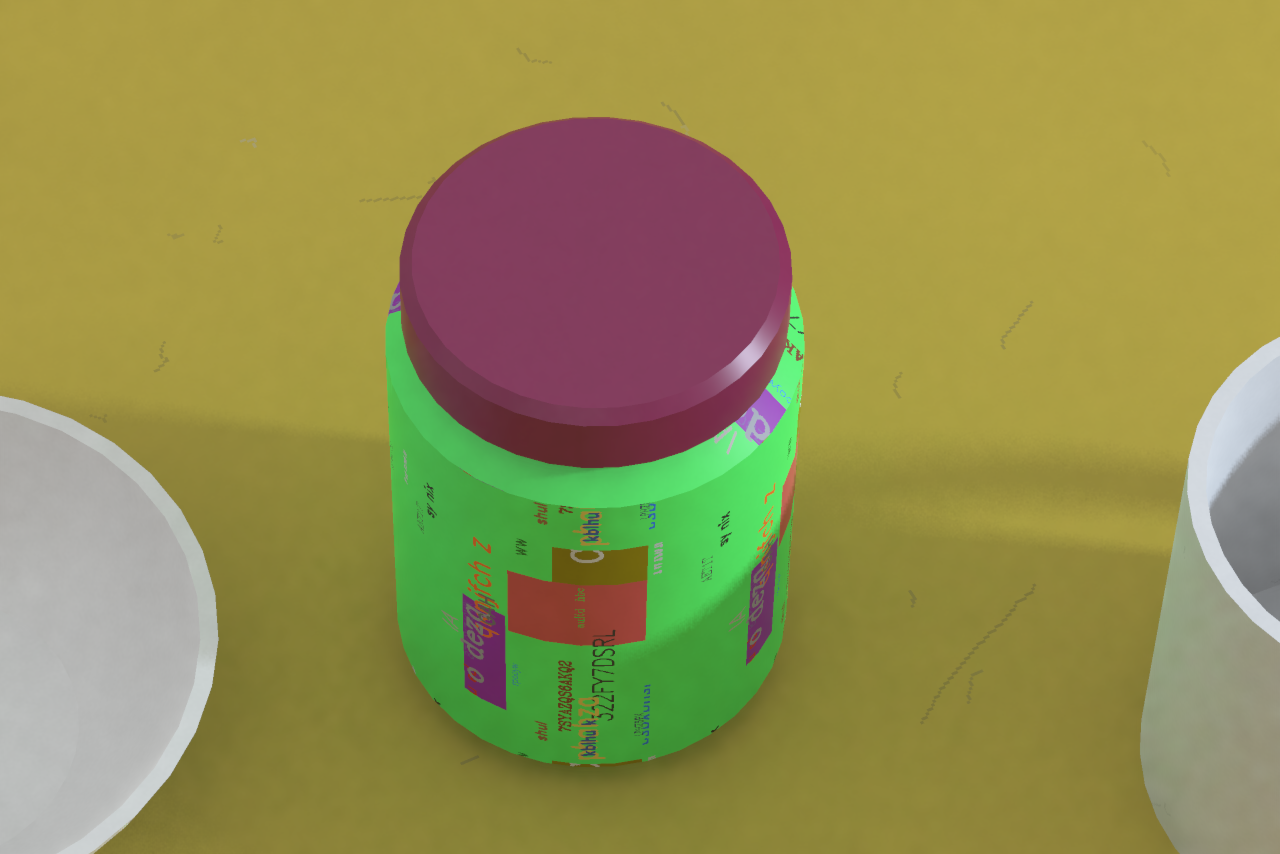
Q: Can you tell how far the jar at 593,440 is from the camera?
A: Estimated at 75.2 centimetres.
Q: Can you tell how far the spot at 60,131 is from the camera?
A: Estimated at 91.1 centimetres.
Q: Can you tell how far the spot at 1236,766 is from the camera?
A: Estimated at 78.7 centimetres.
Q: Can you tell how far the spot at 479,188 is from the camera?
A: Estimated at 77.4 centimetres.
